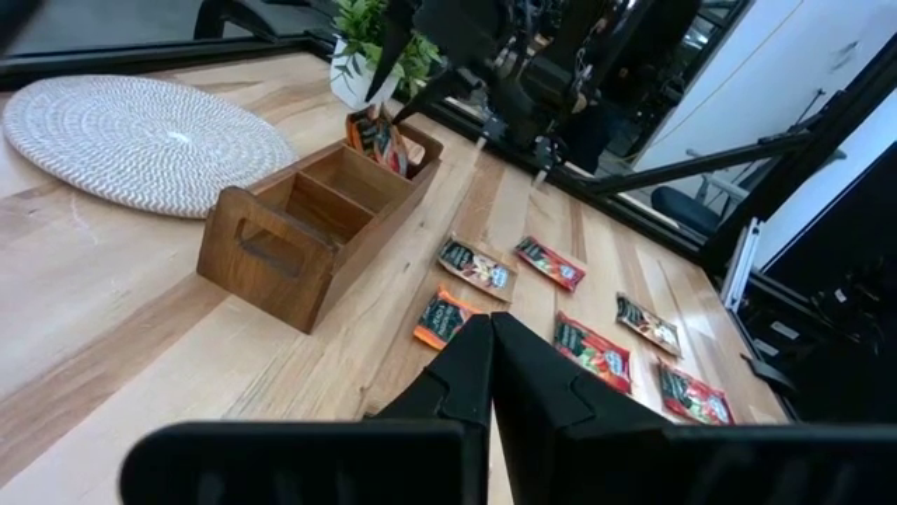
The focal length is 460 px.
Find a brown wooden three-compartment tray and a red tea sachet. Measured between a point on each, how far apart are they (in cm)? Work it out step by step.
Brown wooden three-compartment tray: pixel (300, 229), depth ≈ 24.2 cm
Red tea sachet: pixel (580, 344), depth ≈ 39.4 cm
Difference in the image plane ≈ 21.3 cm
Depth difference = 39.4 - 24.2 = 15.2 cm
Distance = √(difference in the image plane² + depth difference²) = √(21.3² + 15.2²) = 26.2 cm
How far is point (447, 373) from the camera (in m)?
0.074
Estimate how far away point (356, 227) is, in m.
0.323
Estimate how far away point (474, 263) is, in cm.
42.3
